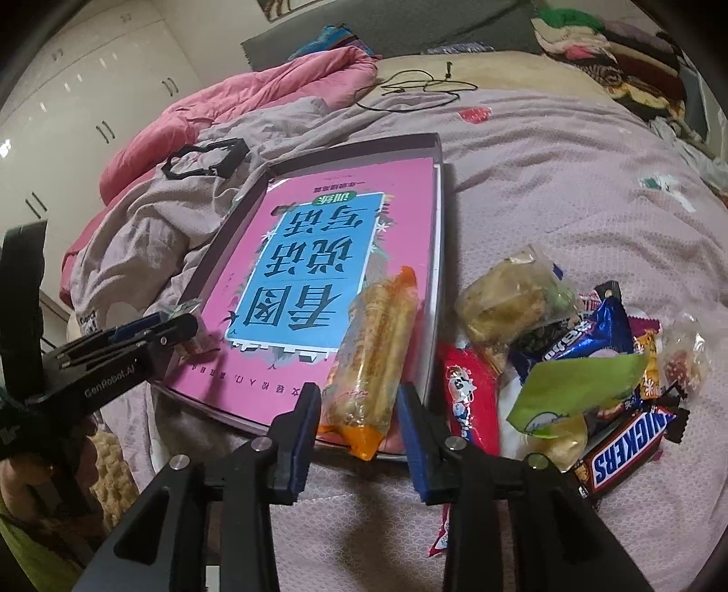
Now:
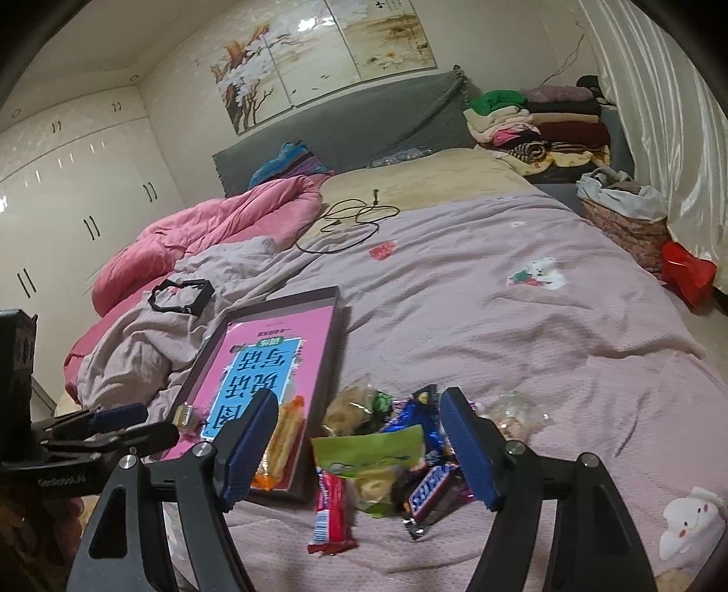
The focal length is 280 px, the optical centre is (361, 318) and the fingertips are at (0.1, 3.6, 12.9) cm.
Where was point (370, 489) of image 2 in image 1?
[565, 453]
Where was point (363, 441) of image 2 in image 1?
[601, 367]
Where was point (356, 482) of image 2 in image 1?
[544, 441]
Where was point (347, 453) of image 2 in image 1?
[569, 393]
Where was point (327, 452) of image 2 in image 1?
[536, 392]
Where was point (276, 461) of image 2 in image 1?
[378, 392]
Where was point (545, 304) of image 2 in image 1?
[687, 224]
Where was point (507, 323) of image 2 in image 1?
[664, 229]
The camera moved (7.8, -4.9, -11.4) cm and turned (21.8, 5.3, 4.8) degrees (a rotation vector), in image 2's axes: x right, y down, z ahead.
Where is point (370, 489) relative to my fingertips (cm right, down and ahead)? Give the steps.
In image 1: (565, 453)
Lens distortion: too large to triangulate
Depth ≈ 18.1 cm
Right of the camera ≈ 0.7 cm
Down from the camera ≈ 12.8 cm
Offset = (right, down, depth) − fingertips = (0.7, 12.8, 18.1) − (0.1, 3.6, 12.9) = (0.6, 9.2, 5.2) cm
Is that point where the fingertips would close? no
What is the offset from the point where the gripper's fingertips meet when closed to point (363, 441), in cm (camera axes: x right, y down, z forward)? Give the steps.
In image 1: (601, 367)
Lens distortion: too large to triangulate
Depth ≈ 17.8 cm
Right of the camera ≈ 0.2 cm
Down from the camera ≈ 8.3 cm
Offset = (right, down, depth) − fingertips = (0.2, 8.3, 17.8) − (0.1, 3.6, 12.9) = (0.1, 4.7, 4.9) cm
Is that point where the fingertips would close? no
